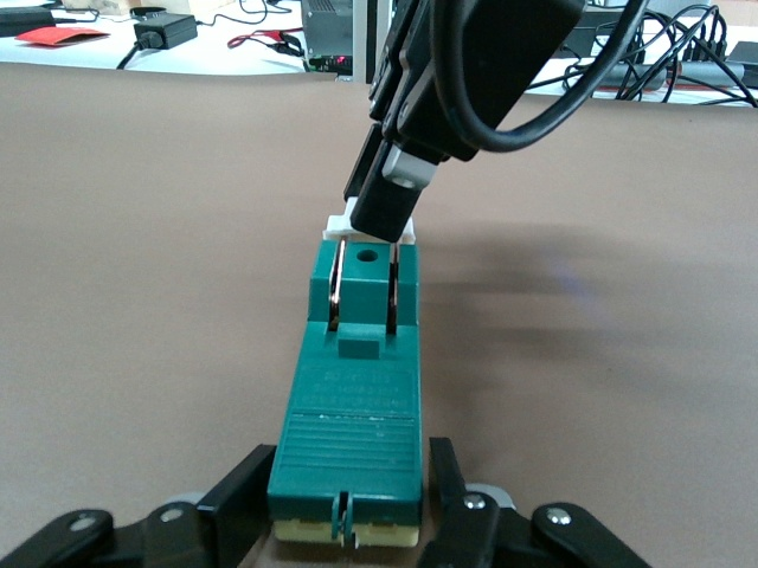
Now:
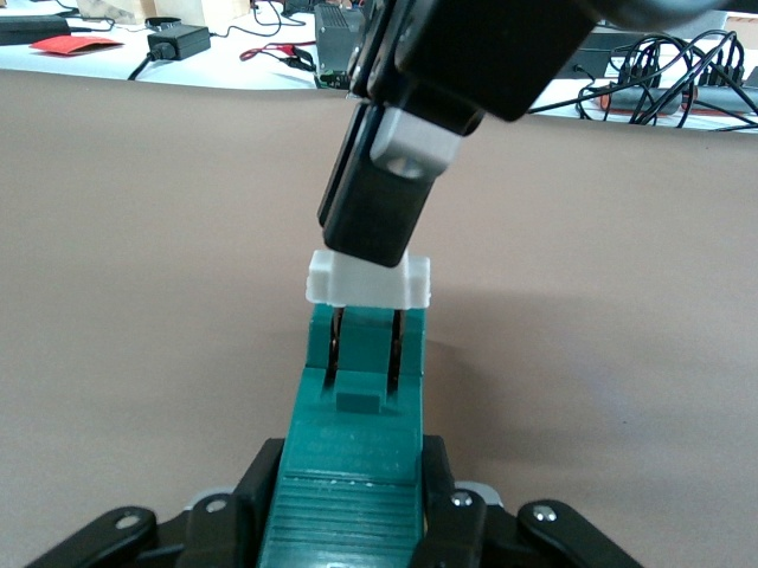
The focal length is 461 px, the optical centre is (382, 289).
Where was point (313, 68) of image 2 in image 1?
[301, 53]
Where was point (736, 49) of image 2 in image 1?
[718, 23]
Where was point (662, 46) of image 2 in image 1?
[646, 22]
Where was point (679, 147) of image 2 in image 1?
[663, 121]
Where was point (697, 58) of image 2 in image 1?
[680, 33]
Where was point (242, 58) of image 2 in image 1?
[230, 45]
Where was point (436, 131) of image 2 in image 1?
moved
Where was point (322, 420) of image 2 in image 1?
[321, 366]
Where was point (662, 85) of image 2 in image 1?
[647, 61]
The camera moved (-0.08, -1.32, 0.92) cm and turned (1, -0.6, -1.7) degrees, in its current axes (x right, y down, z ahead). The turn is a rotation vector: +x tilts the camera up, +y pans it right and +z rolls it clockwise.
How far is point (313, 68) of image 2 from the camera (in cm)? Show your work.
Match in image 1: (301, 53)
Lens distortion: small
Corrected for the turn = (301, 53) rotated by (-1, 0.6, 1.7) degrees = (313, 61)
Shift in y = 61 - 68 = -7 px, too small to triangulate
Depth by eye ≈ 59.7 cm
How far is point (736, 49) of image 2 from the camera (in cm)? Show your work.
Match in image 1: (718, 23)
Lens distortion: small
Corrected for the turn = (718, 23) rotated by (-1, 0.6, 1.7) degrees = (730, 42)
Shift in y = 42 - 49 = -7 px, too small to triangulate
Depth by eye ≈ 61.6 cm
